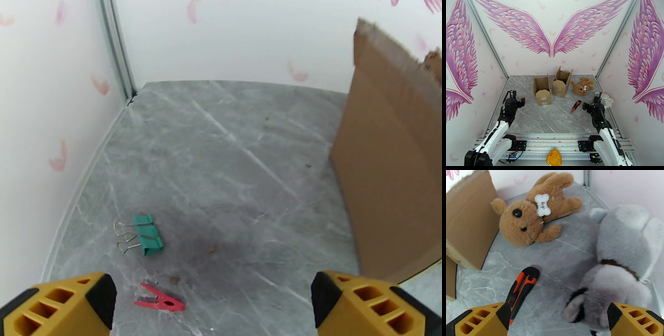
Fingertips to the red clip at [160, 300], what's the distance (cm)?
About 16.1 centimetres
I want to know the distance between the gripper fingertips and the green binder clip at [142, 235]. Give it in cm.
About 19.0 centimetres
